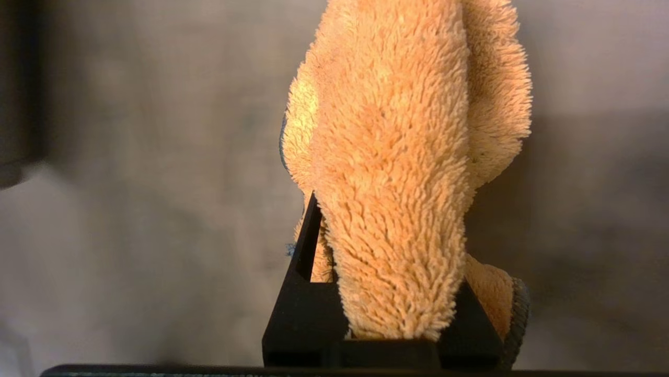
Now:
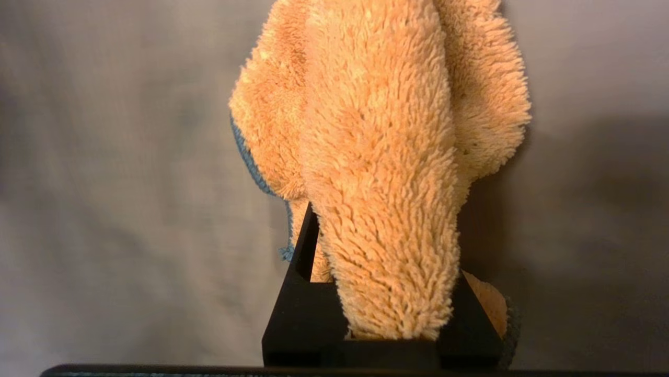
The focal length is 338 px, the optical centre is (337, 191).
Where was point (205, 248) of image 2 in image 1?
[253, 223]
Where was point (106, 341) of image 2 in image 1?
[152, 313]
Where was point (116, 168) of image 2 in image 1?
[186, 160]
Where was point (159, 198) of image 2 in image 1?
[220, 183]
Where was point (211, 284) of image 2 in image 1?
[255, 253]
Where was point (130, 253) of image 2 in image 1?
[187, 230]
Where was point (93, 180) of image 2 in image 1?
[165, 170]
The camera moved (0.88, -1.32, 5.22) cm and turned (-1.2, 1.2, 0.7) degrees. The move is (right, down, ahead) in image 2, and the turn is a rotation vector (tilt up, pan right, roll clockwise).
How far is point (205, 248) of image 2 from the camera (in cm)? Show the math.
Match in image 1: (253, 223)
Lens distortion: small
Corrected for the turn = (253, 223) rotated by (1.2, -1.2, -0.7) degrees = (246, 217)
Disparity in x = 246 - 205 = 41 px
Pixels from centre = 246 - 337 = -91 px
Depth = (focal length · move right - pixels from centre · move ahead) / disparity = (338 · 0.88 - (-91) · 5.22) / 41 = (297.44 - (-475.02)) / 41 = 772.46 / 41 = 18.8 cm
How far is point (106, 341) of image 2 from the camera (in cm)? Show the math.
Match in image 1: (152, 313)
Lens distortion: small
Corrected for the turn = (152, 313) rotated by (1.2, -1.2, -0.7) degrees = (146, 309)
Disparity in x = 146 - 106 = 40 px
Pixels from centre = 146 - 337 = -191 px
Depth = (focal length · move right - pixels from centre · move ahead) / disparity = (338 · 0.88 - (-191) · 5.22) / 40 = (297.44 - (-997.02)) / 40 = 1294.46 / 40 = 32.4 cm
